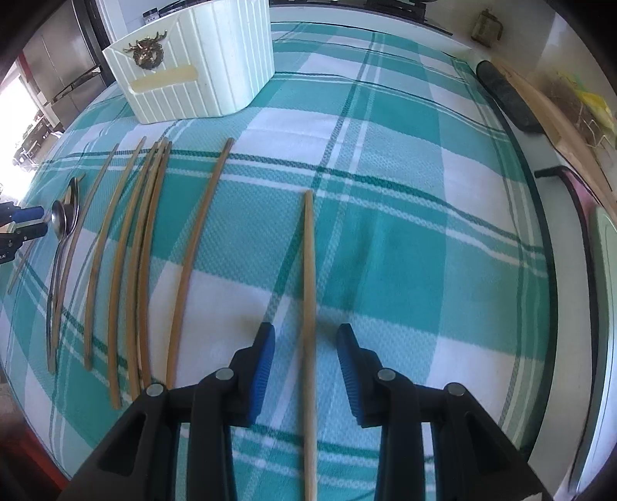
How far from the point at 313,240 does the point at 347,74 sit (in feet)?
0.804

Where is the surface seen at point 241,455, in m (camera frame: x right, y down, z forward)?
(-0.036, 0.108, 0.100)

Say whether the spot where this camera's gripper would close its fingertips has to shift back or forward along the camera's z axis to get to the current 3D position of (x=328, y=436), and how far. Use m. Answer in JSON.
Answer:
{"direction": "back", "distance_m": 0.025}

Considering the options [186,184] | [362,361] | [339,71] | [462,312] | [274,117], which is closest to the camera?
[362,361]

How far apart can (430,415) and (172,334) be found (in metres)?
0.139

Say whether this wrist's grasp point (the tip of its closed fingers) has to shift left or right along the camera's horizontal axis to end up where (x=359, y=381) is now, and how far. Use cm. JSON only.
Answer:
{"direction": "right", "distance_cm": 1.8}

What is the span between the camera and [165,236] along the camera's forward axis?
0.482ft

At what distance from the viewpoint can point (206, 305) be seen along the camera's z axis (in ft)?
0.429

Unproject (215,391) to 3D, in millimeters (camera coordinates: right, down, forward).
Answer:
(-30, 42, 67)

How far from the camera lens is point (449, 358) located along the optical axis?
11.6 centimetres

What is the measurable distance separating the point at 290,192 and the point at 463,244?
0.128 meters

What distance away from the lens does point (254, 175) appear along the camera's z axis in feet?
0.534

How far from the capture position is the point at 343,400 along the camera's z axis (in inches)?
4.40

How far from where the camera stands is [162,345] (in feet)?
0.400

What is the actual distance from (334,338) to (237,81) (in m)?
0.227

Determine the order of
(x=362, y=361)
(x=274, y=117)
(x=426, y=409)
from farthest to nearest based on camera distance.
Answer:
1. (x=274, y=117)
2. (x=362, y=361)
3. (x=426, y=409)

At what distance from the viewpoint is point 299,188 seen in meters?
0.158

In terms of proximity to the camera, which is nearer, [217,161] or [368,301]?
[368,301]

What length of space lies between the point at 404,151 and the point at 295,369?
0.184m

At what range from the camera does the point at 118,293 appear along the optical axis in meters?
0.131

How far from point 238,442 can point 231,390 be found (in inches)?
2.63

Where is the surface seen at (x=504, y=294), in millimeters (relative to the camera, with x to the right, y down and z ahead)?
(145, 20, 126)

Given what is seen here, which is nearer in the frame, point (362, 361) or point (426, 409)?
point (426, 409)

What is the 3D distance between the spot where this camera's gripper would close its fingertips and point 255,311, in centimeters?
3.1

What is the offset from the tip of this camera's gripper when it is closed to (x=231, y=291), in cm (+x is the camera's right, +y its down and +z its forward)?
(-4.4, -2.2, 0.4)

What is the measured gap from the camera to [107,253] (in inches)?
5.59
